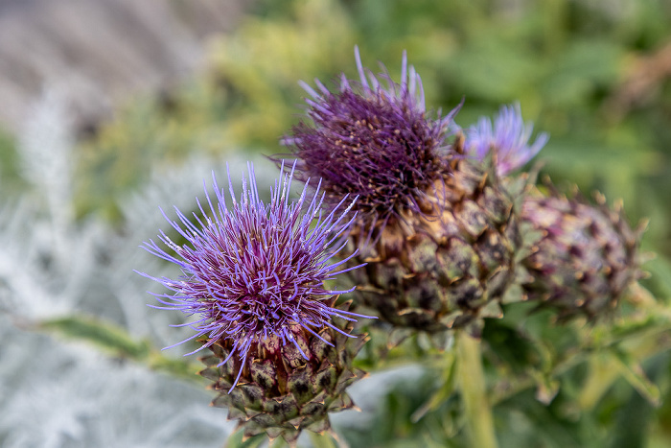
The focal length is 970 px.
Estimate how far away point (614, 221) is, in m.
0.275
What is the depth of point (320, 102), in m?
0.237
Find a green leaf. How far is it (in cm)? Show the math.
Location: (119, 343)
Edge pixels: (42, 320), (199, 378)
Size in pixels = sqrt((199 - 42)^2 + (378 - 320)^2) = 167 px
Real size: about 4.6 cm
Depth = focal length * real size / size in pixels = 970 * 4.6 / 167 = 26.7 cm
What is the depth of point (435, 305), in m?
0.231
